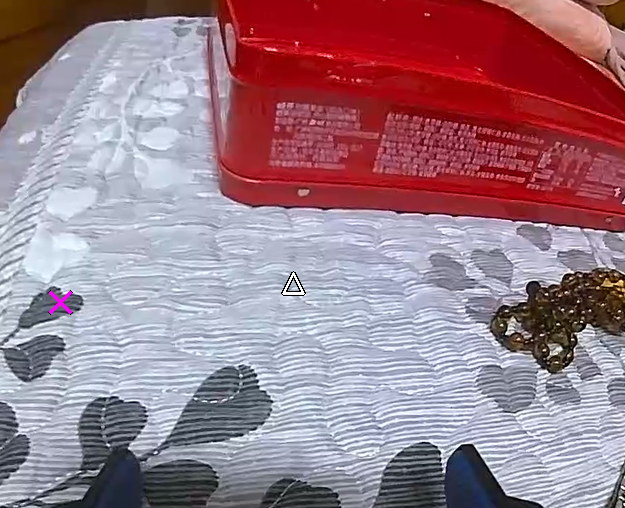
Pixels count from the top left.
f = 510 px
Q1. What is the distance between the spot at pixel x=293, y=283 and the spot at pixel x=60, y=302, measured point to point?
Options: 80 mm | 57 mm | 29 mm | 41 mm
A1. 80 mm

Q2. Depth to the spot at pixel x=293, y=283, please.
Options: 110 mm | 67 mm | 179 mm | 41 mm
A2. 179 mm

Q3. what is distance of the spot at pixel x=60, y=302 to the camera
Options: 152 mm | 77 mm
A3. 152 mm

